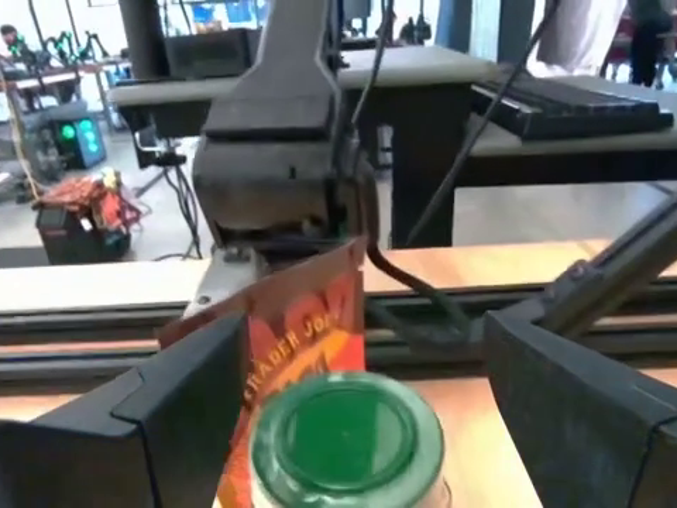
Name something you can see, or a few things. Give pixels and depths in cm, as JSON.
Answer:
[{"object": "orange packet", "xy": [289, 339], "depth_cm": 14.8}, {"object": "green-lidded jar", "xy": [344, 433], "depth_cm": 10.1}]

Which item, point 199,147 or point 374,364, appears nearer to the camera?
point 199,147

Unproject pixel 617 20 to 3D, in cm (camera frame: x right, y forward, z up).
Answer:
(210.0, 350.4, 176.2)

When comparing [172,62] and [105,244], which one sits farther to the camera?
[105,244]

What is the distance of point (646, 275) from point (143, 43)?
0.595 meters

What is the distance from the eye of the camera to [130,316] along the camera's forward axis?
307mm

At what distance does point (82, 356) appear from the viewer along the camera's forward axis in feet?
0.898

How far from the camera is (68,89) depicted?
14.126ft

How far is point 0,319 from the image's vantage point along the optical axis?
1.022 feet

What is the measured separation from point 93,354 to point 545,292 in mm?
270

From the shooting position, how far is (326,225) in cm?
22.3

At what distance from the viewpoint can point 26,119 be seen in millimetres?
3764

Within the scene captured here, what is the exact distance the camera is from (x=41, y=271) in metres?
0.421

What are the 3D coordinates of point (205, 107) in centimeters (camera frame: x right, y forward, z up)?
(-16.0, 54.2, 17.5)

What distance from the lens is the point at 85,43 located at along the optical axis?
4.445 m

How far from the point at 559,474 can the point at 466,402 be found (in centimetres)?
18.0

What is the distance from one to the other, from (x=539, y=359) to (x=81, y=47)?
545.3 centimetres

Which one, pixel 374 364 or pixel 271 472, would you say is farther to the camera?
pixel 374 364
